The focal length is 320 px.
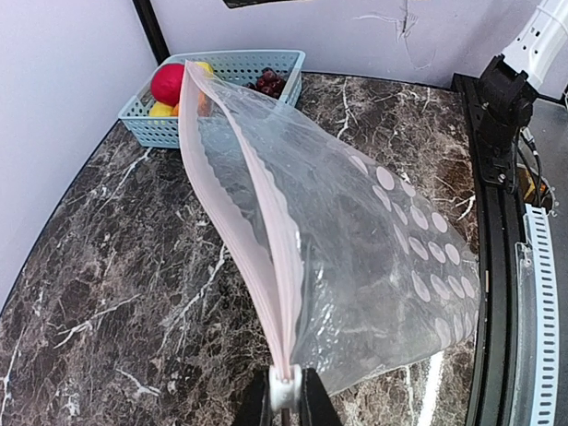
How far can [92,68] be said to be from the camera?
54.5 centimetres

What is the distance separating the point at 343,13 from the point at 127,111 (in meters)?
0.464

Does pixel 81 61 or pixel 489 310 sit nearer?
pixel 489 310

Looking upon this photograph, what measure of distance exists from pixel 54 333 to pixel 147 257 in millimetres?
195

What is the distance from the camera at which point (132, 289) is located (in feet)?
1.273

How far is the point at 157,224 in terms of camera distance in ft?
1.460

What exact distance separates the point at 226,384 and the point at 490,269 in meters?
0.349

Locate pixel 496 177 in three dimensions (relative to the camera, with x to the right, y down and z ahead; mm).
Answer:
(324, -54, 405)

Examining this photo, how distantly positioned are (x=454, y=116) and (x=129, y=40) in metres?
0.734

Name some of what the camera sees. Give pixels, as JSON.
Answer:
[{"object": "zipper", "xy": [280, 242]}]

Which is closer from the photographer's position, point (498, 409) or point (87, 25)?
point (498, 409)

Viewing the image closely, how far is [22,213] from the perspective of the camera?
17.62 inches

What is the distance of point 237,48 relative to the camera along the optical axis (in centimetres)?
68.9

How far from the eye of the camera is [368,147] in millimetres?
478

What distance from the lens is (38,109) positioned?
443mm

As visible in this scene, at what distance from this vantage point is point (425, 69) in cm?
60.2

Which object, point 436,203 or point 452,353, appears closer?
point 452,353

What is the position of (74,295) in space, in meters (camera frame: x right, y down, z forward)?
(-0.314, 0.123, 0.390)
